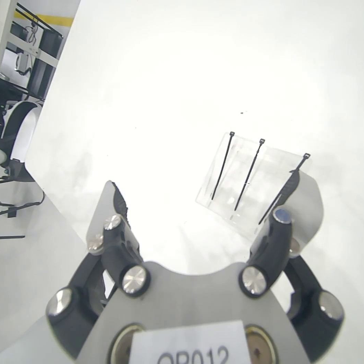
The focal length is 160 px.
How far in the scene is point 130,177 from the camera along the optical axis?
318 millimetres

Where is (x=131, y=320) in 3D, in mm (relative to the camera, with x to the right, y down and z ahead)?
(-16, 46, 58)

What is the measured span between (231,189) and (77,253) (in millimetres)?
1880

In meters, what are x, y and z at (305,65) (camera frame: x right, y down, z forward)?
(0.145, -0.138, 0.150)

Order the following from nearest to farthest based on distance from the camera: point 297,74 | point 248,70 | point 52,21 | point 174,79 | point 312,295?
1. point 312,295
2. point 297,74
3. point 248,70
4. point 174,79
5. point 52,21

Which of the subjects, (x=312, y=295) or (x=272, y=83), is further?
(x=272, y=83)

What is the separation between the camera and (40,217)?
1974 millimetres

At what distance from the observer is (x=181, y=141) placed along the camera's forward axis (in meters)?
0.252

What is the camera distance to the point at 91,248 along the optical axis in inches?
3.40

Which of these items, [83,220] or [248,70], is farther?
[83,220]

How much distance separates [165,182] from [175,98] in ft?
0.471

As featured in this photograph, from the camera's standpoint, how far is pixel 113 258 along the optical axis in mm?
76

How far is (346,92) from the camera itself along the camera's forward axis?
12.9 cm

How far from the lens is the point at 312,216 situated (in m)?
0.072

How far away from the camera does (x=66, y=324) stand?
0.070 m

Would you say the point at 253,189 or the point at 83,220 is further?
the point at 83,220

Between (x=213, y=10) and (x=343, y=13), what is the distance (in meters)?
0.176

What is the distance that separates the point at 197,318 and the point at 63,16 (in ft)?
9.786

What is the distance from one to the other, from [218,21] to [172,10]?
10.4cm

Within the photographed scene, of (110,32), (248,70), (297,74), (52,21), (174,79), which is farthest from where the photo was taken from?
(52,21)

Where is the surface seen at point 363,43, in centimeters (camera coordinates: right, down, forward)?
(18.8, -14.4, 11.9)

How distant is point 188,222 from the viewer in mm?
240

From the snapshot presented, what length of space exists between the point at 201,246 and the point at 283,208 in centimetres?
17.0
